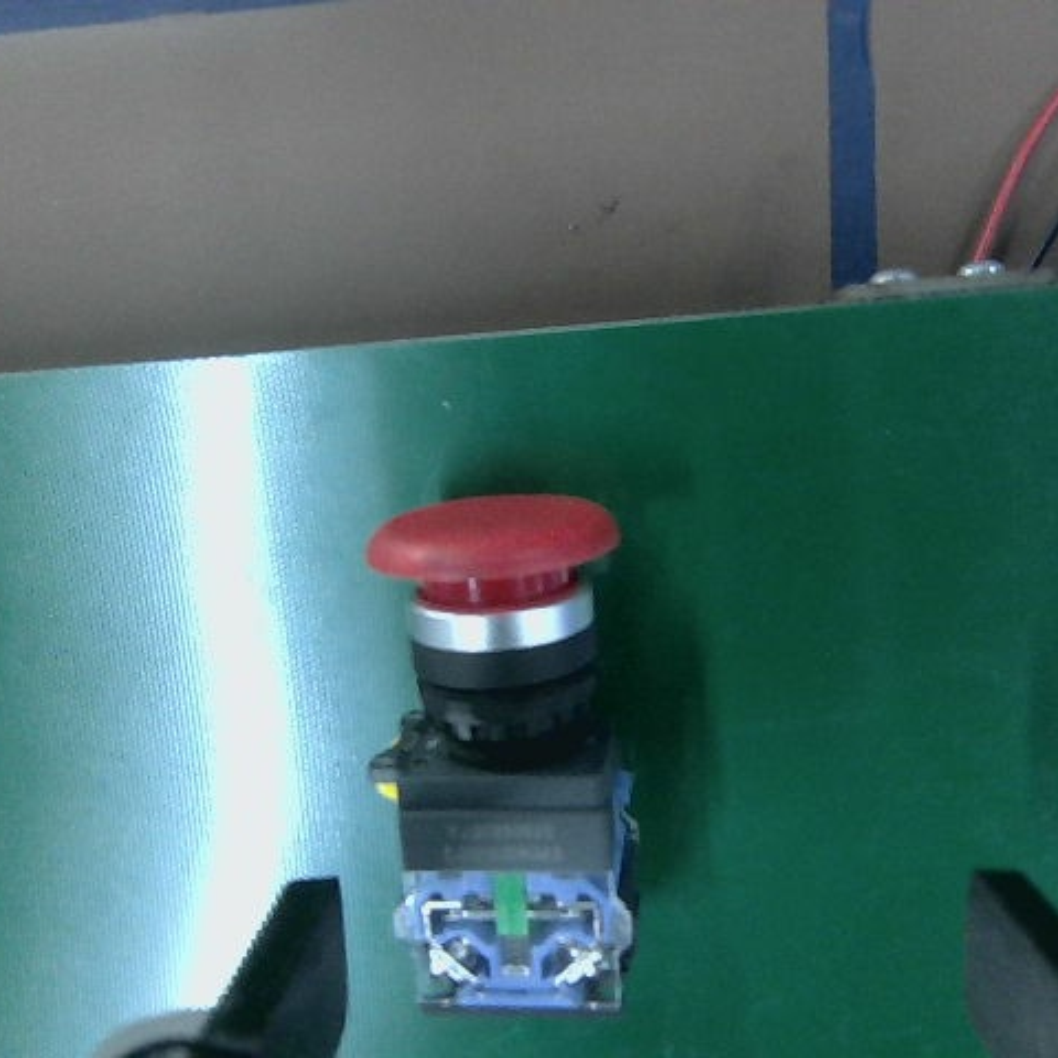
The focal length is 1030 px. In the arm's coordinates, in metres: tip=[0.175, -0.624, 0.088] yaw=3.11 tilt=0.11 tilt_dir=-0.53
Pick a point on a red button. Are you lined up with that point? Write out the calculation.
Red button: pixel (483, 552)
Going straight down, the gripper lands at: (650, 866)
Error right in the image ~ -0.024 m
Error up in the image ~ 0.054 m
Image right, in the arm's axes = (cos(yaw), sin(yaw)) = (cos(3.11), sin(3.11)) = (-1.000, 0.032)
Image up, in the arm's axes = (-sin(yaw), cos(yaw)) = (-0.032, -1.000)
Move = error right * image right + error up * image up = -0.024 * (-1.000, 0.032) + 0.054 * (-0.032, -1.000) = (0.022, -0.055) m
Goal = tip + move = (0.175, -0.624) + (0.022, -0.055) = (0.197, -0.679) m
Length of the move = sqrt(0.022**2 + (-0.055)**2) = 0.059 m
Lined up (within 0.02 m)? 0.059 >= 0.02, so no
